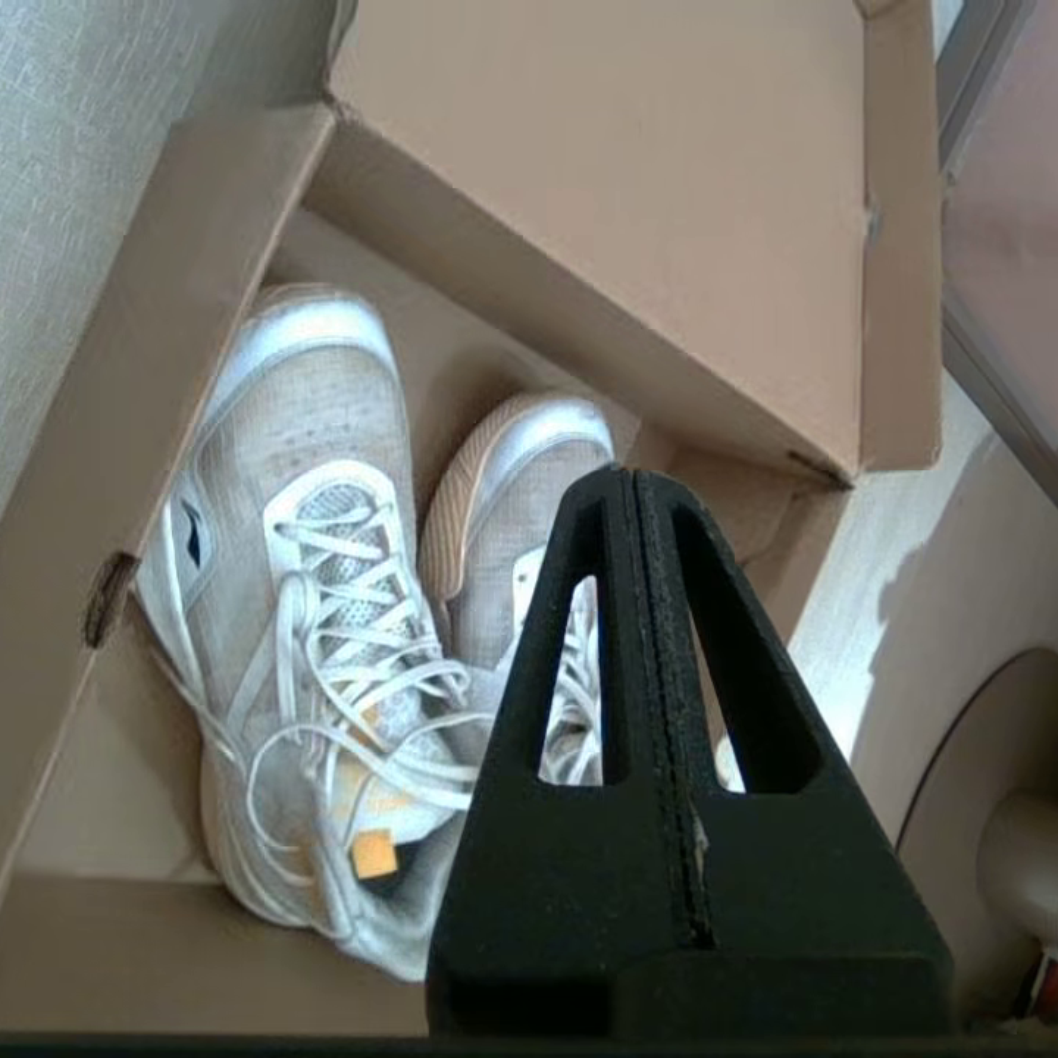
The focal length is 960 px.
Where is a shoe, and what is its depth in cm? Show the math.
Pixel: (321, 685)
Edge pixels: (175, 678), (431, 612)
Span in pixels = √((431 - 175)² + (678 - 612)²) = 264 px
Actual span ≈ 10.1 cm
Distance = focal length × actual span / span in pixels = 960 × 10.1 / 264 = 36.7 cm
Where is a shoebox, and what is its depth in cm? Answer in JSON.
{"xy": [614, 185], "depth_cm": 34.9}
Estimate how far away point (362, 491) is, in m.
0.348
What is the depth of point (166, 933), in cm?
36.6
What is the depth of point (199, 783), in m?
0.396
